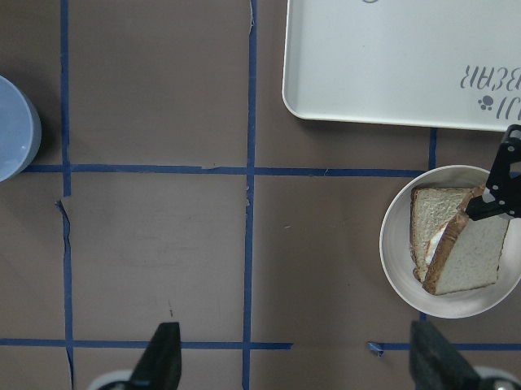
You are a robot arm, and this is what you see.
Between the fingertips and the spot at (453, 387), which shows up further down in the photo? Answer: the spot at (453, 387)
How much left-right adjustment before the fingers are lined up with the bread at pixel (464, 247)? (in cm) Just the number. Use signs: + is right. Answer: 23.0
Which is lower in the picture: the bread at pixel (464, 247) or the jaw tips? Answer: the jaw tips
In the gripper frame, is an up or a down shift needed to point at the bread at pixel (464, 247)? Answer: down
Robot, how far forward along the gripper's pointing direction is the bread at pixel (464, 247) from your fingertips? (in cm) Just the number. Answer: 29.7
